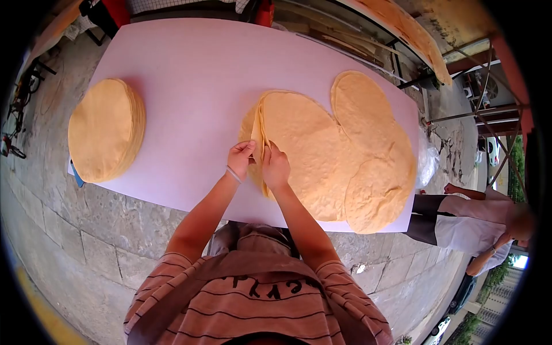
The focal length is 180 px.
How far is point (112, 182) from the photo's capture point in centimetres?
44.7

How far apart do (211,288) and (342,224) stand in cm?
58.3

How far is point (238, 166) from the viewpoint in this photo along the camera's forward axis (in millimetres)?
425

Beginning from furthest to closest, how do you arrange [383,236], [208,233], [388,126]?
1. [383,236]
2. [388,126]
3. [208,233]

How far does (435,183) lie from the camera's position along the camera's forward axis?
1.802 metres

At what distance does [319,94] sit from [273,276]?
63.1 cm

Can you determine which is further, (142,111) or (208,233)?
(142,111)

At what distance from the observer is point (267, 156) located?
44.8 centimetres

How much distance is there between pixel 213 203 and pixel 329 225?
0.444 meters

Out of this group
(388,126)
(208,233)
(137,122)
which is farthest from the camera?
(388,126)

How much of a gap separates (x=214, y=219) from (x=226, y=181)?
95mm

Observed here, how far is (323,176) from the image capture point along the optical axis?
0.605 metres

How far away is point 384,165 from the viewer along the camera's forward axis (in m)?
0.675

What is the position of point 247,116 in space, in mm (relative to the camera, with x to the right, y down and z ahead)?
(-72, -192, 574)

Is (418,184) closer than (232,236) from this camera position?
No

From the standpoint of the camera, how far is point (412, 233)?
1.042 meters

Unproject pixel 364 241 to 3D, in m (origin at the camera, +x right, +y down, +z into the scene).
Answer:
(0.969, 0.686, 1.532)

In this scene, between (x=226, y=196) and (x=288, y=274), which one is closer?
(x=288, y=274)

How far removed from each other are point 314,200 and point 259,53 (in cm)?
60.5

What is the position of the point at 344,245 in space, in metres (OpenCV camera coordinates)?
(0.718, 0.693, 1.501)

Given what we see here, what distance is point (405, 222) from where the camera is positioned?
0.740 metres

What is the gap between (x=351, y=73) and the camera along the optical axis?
25.48 inches

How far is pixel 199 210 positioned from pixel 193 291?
0.201 m
